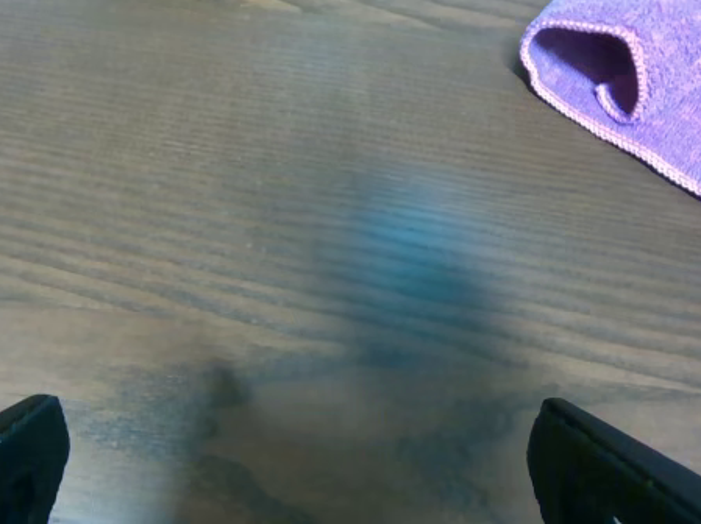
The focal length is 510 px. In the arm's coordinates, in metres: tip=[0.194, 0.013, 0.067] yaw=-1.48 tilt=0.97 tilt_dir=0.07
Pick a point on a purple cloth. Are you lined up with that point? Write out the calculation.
Purple cloth: pixel (656, 47)
Going straight down, the gripper lands at: (279, 468)
Gap right in the image ≈ 0.157 m
Gap up in the image ≈ 0.164 m
Image right, in the arm's axes = (cos(yaw), sin(yaw)) = (cos(-1.48), sin(-1.48)) = (0.091, -0.996)
Image up, in the arm's axes = (-sin(yaw), cos(yaw)) = (0.996, 0.091)
Move = gap right * image right + gap up * image up = 0.157 * (0.091, -0.996) + 0.164 * (0.996, 0.091) = (0.178, -0.141) m
Goal = tip + move = (0.194, 0.013) + (0.178, -0.141) = (0.372, -0.128) m
Length of the move = sqrt(0.178^2 + (-0.141)^2) = 0.227 m
Lined up (within 0.02 m)? 0.227 >= 0.02, so no
